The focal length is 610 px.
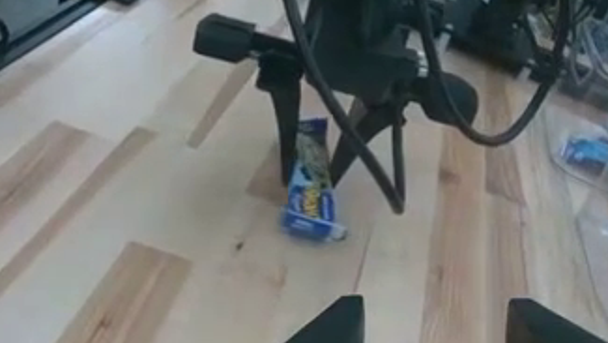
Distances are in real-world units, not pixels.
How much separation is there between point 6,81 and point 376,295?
0.946 feet

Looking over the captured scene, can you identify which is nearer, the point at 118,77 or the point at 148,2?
the point at 118,77

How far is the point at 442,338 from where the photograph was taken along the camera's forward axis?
36.3cm

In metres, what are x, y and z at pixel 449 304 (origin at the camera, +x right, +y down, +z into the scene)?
(0.096, 0.088, 0.387)

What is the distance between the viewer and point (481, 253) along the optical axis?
1.445 feet

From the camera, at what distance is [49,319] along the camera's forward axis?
30.5 centimetres

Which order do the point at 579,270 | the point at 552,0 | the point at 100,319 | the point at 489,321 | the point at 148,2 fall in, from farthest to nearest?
1. the point at 552,0
2. the point at 148,2
3. the point at 579,270
4. the point at 489,321
5. the point at 100,319

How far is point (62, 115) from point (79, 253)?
126 millimetres

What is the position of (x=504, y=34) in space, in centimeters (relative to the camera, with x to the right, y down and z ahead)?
(24.7, -16.8, 73.6)

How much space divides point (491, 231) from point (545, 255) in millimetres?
48

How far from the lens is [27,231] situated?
1.129 ft

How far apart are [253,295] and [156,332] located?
0.196 ft

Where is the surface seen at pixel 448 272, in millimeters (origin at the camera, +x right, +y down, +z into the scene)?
(101, 71, 412)

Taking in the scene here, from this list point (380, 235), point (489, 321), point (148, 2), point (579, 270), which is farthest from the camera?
point (148, 2)

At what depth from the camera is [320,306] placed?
0.358 m

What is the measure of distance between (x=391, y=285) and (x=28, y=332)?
0.206 m

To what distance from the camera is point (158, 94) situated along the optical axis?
0.481m

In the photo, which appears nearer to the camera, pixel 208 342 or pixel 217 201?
pixel 208 342

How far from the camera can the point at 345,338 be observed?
0.086 meters

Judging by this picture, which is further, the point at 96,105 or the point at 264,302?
the point at 96,105

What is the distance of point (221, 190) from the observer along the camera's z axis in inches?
16.31

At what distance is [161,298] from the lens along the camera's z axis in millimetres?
332

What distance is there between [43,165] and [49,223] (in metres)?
0.050
